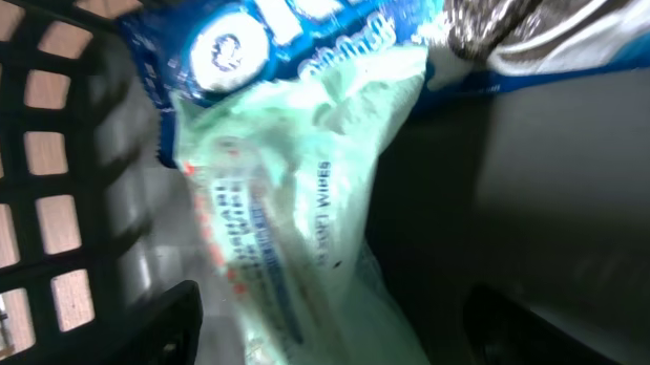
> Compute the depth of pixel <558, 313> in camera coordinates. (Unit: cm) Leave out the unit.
9.9
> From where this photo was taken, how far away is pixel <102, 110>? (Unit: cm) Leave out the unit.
16.3
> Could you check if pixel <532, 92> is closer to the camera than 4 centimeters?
no
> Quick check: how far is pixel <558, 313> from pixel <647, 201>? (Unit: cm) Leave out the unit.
3.9
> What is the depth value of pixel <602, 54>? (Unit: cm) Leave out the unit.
7.7
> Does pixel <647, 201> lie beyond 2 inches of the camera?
yes
